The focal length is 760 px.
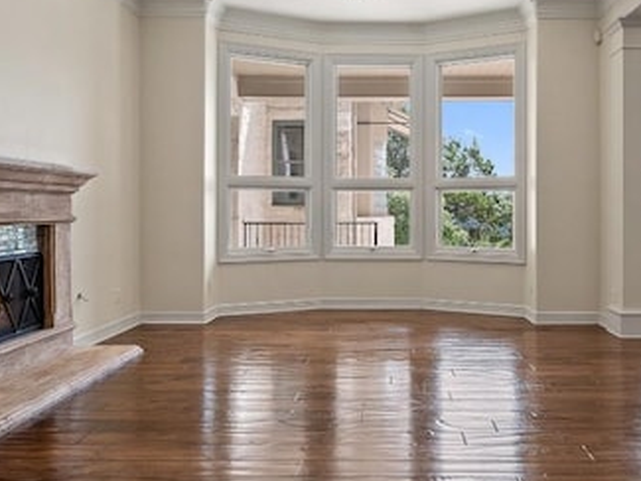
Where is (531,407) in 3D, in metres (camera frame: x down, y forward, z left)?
(0.84, 3.82, -1.07)

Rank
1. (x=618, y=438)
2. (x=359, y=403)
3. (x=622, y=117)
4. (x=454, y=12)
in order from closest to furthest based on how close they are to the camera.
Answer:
(x=618, y=438)
(x=359, y=403)
(x=622, y=117)
(x=454, y=12)

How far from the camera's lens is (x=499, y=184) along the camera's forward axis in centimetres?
725

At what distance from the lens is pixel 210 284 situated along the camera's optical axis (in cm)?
696

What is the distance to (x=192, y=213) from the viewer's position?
6684mm

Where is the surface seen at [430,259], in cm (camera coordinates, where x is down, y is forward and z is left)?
(18, 759, -111)

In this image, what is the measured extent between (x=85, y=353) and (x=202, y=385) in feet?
3.59

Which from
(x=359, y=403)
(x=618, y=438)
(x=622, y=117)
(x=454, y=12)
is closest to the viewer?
(x=618, y=438)

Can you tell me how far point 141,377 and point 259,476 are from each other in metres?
1.95

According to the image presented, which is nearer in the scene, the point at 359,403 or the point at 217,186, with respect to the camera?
the point at 359,403

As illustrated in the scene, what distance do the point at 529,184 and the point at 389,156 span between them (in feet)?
4.99

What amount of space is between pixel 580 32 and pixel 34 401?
5.08m

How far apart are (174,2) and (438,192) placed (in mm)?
3038

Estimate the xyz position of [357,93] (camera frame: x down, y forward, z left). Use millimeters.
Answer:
(-1501, 7715, -389)

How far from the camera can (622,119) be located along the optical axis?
19.1 ft

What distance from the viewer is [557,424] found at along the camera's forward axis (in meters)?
3.50

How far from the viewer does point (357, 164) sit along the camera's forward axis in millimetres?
7701

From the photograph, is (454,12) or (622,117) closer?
(622,117)

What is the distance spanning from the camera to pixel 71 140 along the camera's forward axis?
5.38 metres

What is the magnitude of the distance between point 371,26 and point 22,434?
17.4 ft

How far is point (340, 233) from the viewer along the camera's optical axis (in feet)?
25.4

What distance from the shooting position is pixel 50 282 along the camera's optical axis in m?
5.00
